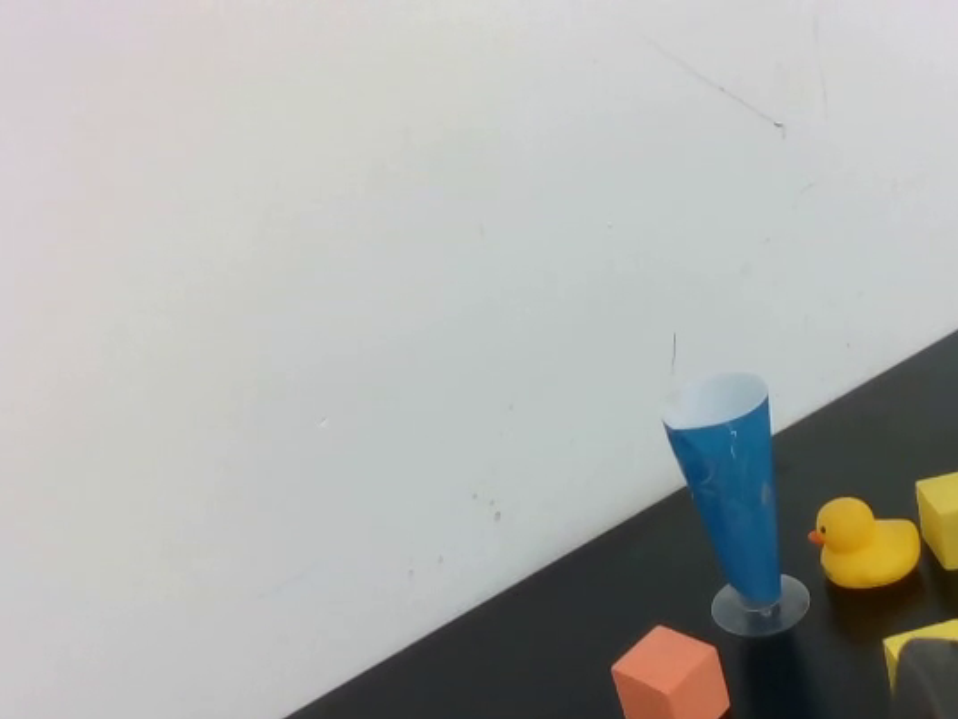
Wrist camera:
Which way must the camera pan, right or left, for the rubber duck to arrive at the middle of the frame?
Answer:
Right
Would the rubber duck be cut away before the middle if you cropped the photo bit by bit from its right side?
Answer:
Yes
